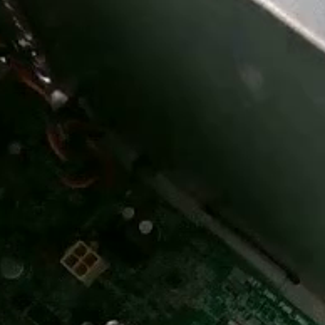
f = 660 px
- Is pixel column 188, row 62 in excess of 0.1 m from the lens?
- Yes.
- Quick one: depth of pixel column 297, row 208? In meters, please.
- Estimated at 0.165 m.
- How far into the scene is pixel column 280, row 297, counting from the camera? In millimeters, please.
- It's about 221 mm away.
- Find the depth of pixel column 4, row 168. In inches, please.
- Roughly 9.5 in.
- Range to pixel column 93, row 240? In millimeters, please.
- The depth is 230 mm.
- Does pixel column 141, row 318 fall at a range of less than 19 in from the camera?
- Yes.
